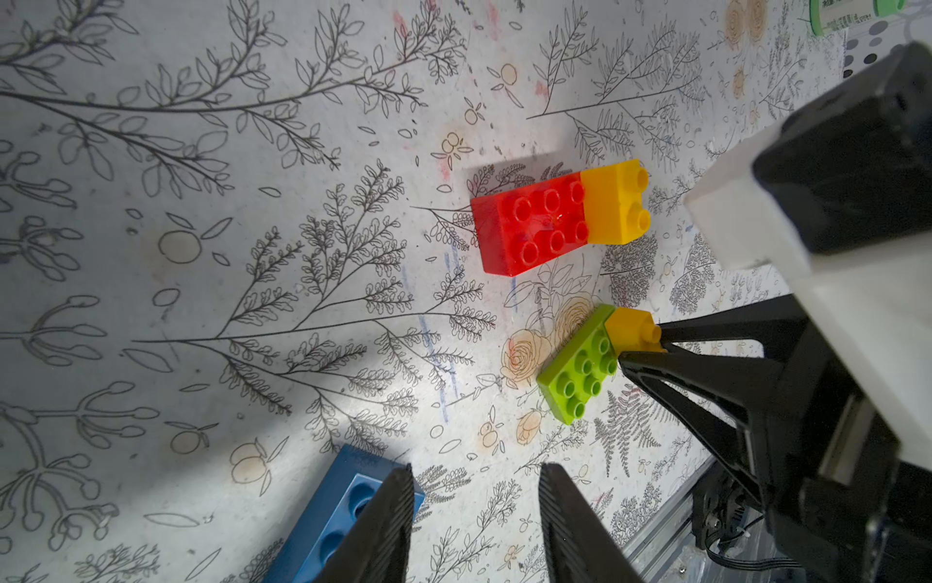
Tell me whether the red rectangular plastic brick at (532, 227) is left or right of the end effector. Easy: right.
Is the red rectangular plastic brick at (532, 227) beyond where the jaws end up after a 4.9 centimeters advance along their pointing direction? yep
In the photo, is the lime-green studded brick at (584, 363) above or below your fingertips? In the photo, the lime-green studded brick at (584, 363) is above the fingertips.
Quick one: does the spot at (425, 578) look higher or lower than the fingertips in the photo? In the photo, the spot at (425, 578) appears lower than the fingertips.
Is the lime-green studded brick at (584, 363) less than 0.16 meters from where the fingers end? yep
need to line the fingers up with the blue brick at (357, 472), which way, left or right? I'd say left.
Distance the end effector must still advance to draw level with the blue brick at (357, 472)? It's 1.1 centimeters.
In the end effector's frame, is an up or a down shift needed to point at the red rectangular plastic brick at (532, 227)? Move up.
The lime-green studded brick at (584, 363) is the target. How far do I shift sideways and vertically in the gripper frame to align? It's 6.0 centimeters right and 2.3 centimeters down.
